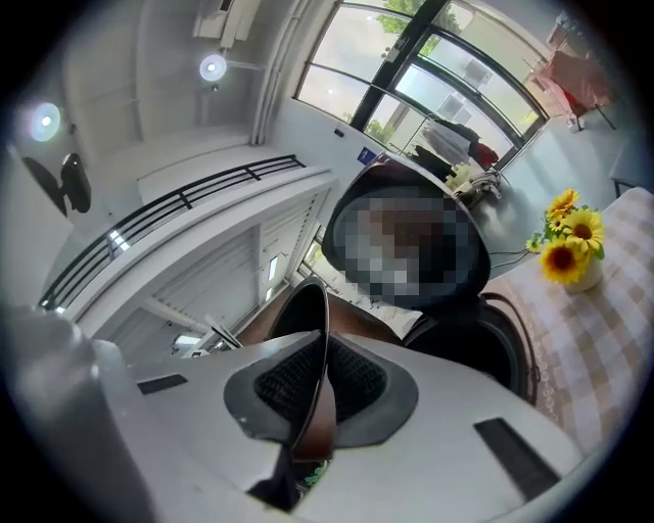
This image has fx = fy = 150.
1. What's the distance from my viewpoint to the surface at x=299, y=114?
270 cm
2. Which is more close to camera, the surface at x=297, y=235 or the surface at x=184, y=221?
The surface at x=184, y=221
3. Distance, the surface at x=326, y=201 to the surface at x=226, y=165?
242 cm
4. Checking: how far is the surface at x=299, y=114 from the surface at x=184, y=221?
325 cm
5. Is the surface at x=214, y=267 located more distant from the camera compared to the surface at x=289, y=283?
No
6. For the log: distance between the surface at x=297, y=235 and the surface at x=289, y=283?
331 cm
